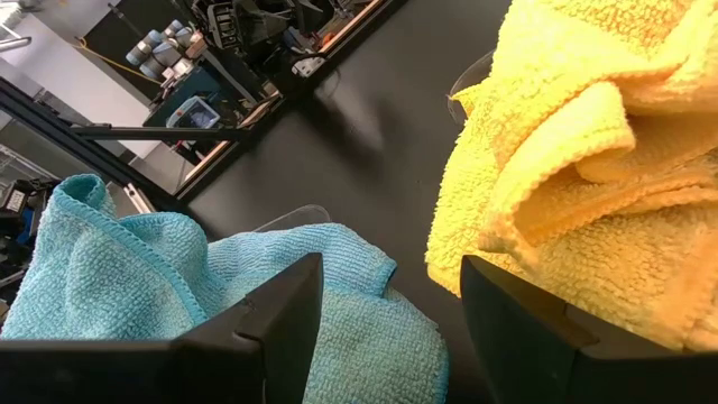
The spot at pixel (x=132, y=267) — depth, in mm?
131 mm

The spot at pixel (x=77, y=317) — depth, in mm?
128 mm

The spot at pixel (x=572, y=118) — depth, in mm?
73 mm

